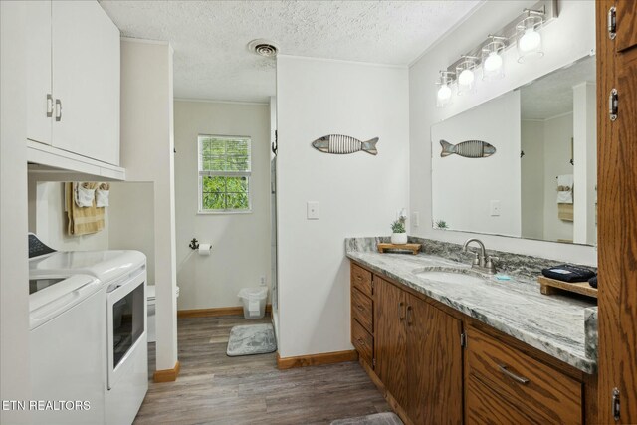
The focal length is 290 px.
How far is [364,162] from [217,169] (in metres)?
1.96

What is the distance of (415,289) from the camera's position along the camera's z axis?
1.46 metres

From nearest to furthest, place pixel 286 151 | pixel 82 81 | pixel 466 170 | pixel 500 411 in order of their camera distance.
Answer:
pixel 500 411
pixel 82 81
pixel 466 170
pixel 286 151

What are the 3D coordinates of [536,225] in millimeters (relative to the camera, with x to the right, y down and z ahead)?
(1120, 66, 1512)

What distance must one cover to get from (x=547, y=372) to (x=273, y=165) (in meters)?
2.60

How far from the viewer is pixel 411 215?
261 cm

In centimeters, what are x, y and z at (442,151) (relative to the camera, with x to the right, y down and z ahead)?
(93, -46, 222)

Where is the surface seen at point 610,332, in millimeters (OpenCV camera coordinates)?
(606, 250, 611)

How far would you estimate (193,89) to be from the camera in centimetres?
315

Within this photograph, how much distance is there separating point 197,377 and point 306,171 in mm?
1816

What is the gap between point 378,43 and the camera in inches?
88.3

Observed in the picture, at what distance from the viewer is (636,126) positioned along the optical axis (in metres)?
0.58

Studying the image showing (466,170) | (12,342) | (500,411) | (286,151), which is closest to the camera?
(12,342)

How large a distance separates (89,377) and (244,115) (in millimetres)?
3051

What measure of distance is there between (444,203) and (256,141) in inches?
94.2

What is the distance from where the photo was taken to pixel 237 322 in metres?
3.33

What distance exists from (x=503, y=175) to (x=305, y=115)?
150cm

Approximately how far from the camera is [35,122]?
47.7 inches

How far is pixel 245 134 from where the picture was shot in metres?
3.63

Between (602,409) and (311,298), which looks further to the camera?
(311,298)

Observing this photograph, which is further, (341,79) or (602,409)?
(341,79)

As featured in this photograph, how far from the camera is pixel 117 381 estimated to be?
150 centimetres

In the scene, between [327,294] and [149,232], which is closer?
[327,294]
